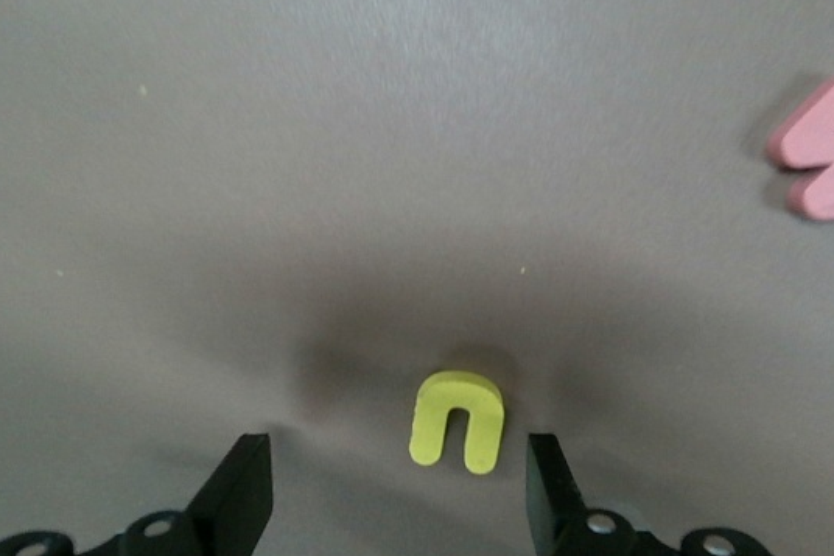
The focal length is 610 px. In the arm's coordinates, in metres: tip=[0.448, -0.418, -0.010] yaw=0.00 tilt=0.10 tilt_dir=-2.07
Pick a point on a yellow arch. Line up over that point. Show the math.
Yellow arch: pixel (447, 391)
Going straight down, the gripper lands at: (398, 458)
Gap right in the image ≈ 0.013 m
Gap up in the image ≈ 0.022 m
Image right, in the arm's axes = (cos(yaw), sin(yaw)) = (cos(0.00), sin(0.00)) = (1.000, 0.000)
Image up, in the arm's axes = (-sin(yaw), cos(yaw)) = (0.000, 1.000)
Move = gap right × image right + gap up × image up = 0.013 × (1.000, 0.000) + 0.022 × (0.000, 1.000) = (0.013, 0.022) m
Target = tip + move = (0.448, -0.418) + (0.013, 0.022) = (0.461, -0.396) m
Length of the move = √(0.013² + 0.022²) = 0.026 m
Lined up to begin with (within 0.02 m)? 0.026 ≥ 0.02, so no
